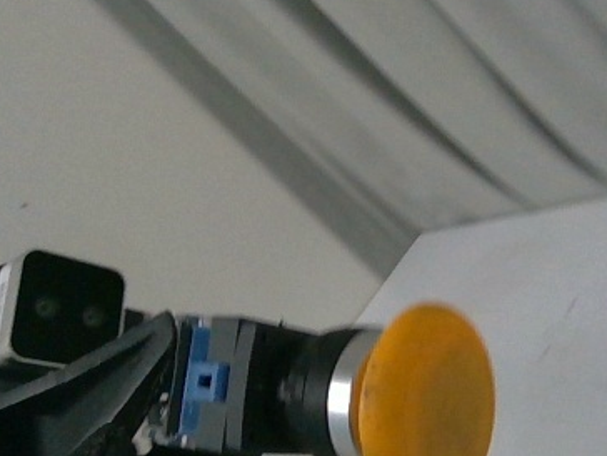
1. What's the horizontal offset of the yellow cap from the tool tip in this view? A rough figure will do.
12 mm right
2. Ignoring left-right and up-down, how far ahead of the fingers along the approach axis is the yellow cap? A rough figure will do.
19 mm
